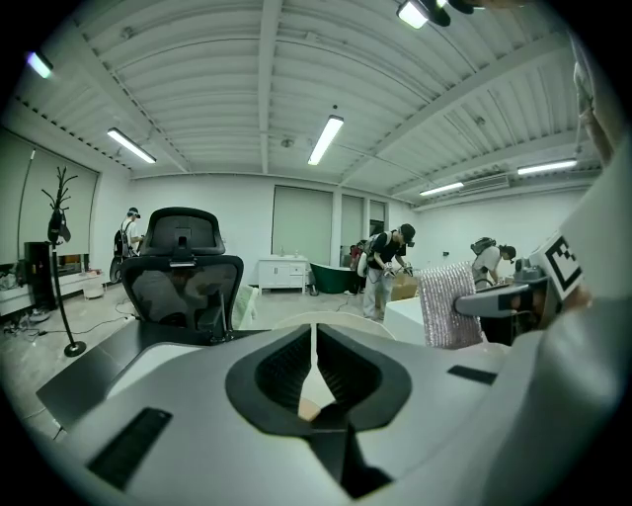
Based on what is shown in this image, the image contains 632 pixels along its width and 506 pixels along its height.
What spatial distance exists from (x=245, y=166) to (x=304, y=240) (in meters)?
2.276

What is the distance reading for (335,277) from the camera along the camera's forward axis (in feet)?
10.284

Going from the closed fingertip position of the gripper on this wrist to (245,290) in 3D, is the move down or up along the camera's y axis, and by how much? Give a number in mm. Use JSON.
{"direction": "down", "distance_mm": 212}

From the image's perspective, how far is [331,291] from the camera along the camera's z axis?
3.201 m

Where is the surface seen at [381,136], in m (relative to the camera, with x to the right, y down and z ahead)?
(1.085, -1.842, 1.937)

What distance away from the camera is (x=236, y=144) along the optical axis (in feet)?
7.239

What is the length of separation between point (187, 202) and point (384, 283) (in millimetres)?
4303

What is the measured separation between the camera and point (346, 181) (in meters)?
3.419

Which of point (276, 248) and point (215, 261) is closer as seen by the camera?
point (215, 261)

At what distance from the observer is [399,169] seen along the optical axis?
2.830 meters

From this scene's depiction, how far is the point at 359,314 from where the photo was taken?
2.212 metres

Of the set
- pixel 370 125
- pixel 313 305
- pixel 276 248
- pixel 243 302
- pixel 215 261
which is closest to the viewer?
pixel 215 261

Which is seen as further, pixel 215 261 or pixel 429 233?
pixel 429 233

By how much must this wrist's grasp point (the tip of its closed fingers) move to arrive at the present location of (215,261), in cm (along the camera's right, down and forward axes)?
(-40.4, -1.0, 42.1)

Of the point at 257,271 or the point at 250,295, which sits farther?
the point at 257,271

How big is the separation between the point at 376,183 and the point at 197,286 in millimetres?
4353

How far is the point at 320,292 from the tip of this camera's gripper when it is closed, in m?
3.334

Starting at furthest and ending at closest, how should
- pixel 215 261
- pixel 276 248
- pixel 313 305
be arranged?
1. pixel 276 248
2. pixel 313 305
3. pixel 215 261

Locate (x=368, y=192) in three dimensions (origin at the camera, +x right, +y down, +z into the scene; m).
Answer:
(1.599, -1.724, 4.073)

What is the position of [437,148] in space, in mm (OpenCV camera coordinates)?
(2170, -1795, 1851)

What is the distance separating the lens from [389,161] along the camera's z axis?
7.825 feet

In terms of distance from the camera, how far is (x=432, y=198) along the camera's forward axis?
149.87 inches

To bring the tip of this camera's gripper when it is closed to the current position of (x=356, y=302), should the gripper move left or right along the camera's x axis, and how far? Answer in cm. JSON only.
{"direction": "right", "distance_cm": 81.0}

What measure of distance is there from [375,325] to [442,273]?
271 millimetres

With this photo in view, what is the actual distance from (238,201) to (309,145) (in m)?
1.991

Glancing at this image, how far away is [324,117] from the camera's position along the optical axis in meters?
1.663

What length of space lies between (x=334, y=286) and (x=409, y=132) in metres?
3.063
